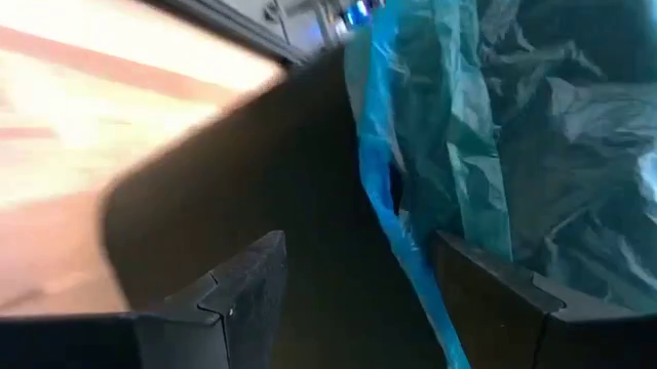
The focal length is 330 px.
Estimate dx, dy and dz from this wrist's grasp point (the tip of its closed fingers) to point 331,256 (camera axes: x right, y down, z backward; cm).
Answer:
(-1.0, 0.7, -1.5)

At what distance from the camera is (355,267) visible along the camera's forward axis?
122 mm

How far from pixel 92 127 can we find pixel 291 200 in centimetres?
14.2

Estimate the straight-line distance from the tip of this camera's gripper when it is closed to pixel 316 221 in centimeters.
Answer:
2.3

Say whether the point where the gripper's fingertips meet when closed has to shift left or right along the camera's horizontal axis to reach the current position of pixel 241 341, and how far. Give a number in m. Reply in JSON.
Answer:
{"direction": "left", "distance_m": 0.028}

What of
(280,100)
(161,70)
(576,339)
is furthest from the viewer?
(161,70)

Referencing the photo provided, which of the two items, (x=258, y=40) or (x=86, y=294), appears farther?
(x=258, y=40)

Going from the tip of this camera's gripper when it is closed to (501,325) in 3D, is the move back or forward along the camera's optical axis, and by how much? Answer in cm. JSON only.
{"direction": "back", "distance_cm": 4.0}

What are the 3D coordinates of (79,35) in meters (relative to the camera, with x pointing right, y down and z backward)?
(-0.150, -0.091, -0.196)

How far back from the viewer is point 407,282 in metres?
0.116

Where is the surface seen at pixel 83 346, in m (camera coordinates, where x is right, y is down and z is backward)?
(-0.027, 0.017, -0.035)

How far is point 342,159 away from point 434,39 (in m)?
0.048

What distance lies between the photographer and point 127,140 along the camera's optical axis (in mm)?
209

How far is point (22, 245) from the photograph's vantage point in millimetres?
145

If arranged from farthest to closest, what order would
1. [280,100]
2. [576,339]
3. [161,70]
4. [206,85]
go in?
1. [206,85]
2. [161,70]
3. [280,100]
4. [576,339]

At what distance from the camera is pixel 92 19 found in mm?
208

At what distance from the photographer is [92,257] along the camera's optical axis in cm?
17.1

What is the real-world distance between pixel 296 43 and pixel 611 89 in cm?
46.8

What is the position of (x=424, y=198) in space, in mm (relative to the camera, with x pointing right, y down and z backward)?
(29, 3, -103)

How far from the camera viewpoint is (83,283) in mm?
164

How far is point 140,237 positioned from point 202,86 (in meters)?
0.171

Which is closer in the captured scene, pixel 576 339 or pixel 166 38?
pixel 576 339

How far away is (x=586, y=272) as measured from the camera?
0.096m

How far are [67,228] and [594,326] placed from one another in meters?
0.205

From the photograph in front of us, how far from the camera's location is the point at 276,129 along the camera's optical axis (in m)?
0.128

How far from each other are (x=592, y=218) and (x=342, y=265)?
0.080m

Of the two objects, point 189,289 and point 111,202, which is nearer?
point 189,289
